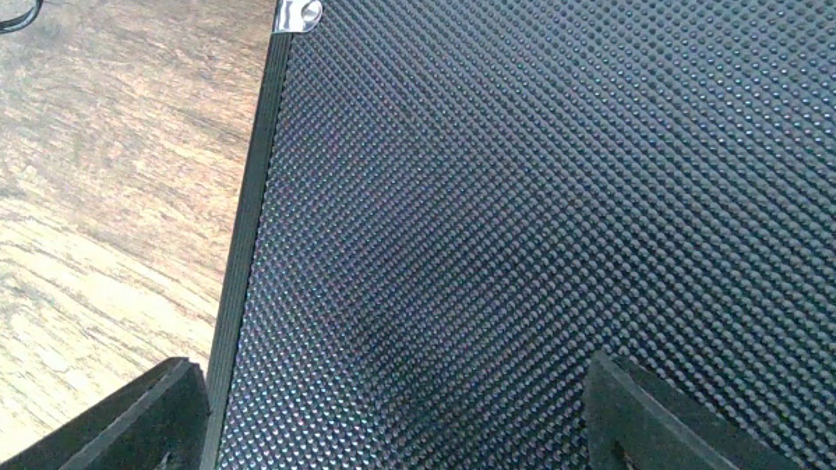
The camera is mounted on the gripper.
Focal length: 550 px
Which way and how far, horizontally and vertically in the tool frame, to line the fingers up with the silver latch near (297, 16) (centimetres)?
You'd move 2.7 cm left and 5.3 cm up.

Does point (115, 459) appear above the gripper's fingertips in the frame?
No.

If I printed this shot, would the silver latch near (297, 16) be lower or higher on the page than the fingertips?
In the shot, the silver latch near (297, 16) appears higher than the fingertips.

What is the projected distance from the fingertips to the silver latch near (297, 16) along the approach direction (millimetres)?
Looks like 82 mm.

